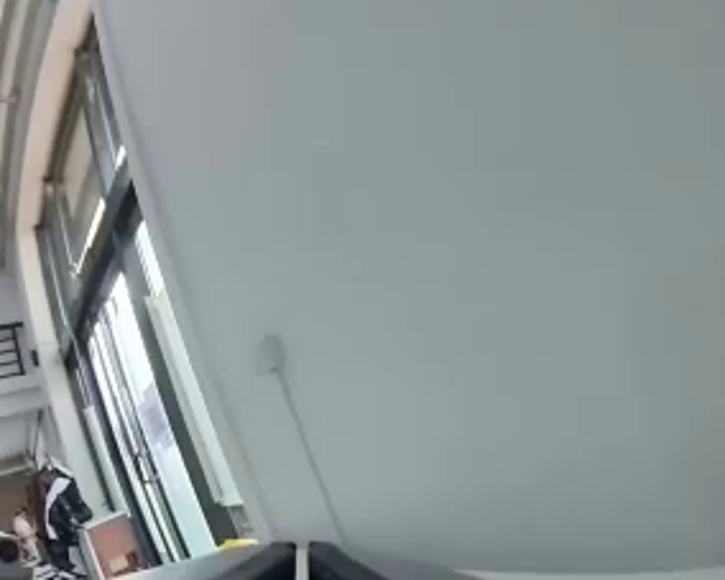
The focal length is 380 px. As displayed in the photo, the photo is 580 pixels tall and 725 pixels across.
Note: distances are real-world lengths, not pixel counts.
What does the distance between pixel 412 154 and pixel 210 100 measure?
0.685 m

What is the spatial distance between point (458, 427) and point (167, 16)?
1.561 metres

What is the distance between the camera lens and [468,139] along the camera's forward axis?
61.5 cm

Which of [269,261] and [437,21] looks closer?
[437,21]

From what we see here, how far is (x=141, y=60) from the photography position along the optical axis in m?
1.282

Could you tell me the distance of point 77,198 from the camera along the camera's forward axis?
10.646ft

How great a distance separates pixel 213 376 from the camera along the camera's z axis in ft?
3.661

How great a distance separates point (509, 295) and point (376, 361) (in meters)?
0.284

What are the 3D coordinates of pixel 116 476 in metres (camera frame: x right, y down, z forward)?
(-2.164, 1.627, 2.720)

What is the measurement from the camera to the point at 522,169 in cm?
57.1

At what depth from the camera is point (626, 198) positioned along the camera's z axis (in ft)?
1.608

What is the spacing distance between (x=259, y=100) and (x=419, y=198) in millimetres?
511

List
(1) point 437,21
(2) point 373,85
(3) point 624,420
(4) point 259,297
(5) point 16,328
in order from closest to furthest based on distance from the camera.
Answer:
(3) point 624,420 → (1) point 437,21 → (2) point 373,85 → (4) point 259,297 → (5) point 16,328

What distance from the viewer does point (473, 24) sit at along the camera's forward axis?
0.587m

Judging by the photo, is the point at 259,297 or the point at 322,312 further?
the point at 259,297

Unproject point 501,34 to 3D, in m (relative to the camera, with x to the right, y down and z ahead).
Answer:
(0.226, -0.402, 0.565)

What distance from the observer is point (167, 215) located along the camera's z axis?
1.221 m

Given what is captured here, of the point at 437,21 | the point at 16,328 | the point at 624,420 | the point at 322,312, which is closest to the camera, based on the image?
the point at 624,420

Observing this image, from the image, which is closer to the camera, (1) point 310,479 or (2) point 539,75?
(2) point 539,75

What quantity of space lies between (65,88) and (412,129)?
13.193 feet

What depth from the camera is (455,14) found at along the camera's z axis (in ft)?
1.973

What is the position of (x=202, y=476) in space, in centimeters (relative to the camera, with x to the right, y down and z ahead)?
(-85.4, 101.0, 181.8)

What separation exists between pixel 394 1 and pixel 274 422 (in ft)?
3.226
